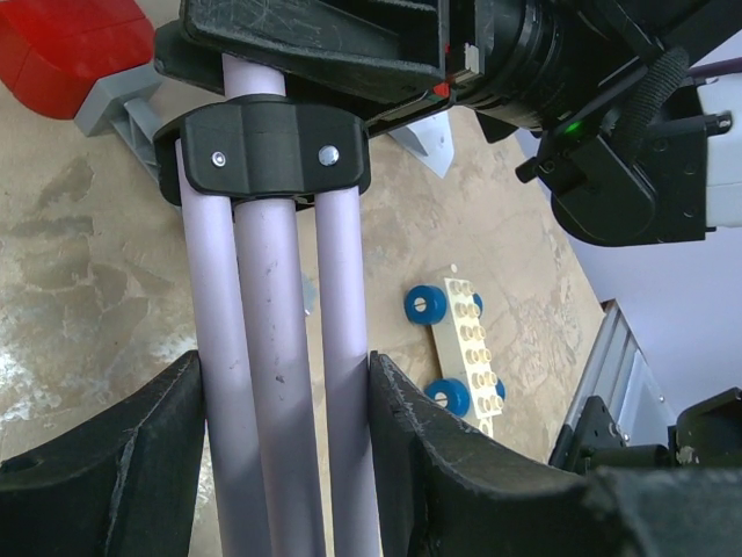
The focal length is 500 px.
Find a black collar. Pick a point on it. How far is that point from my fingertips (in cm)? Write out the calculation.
Where the fingertips would meet: pixel (286, 365), depth ≈ 14.8 cm
Black collar: pixel (273, 151), depth ≈ 13.6 cm
Ahead = object depth − fingertip depth = 13.6 − 14.8 = -1.2 cm
Right of the fingertips ≈ -0.3 cm
Down from the fingertips ≈ -6.0 cm
Straight-line distance = √(ahead² + right² + down²) = √((-1.2)² + (-0.3)² + (-6.0)²) = 6.1 cm
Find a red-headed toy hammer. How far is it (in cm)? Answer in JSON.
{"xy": [64, 52], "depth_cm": 19.7}
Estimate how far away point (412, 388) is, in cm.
11.3
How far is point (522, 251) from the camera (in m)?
0.51
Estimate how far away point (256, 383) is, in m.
0.14
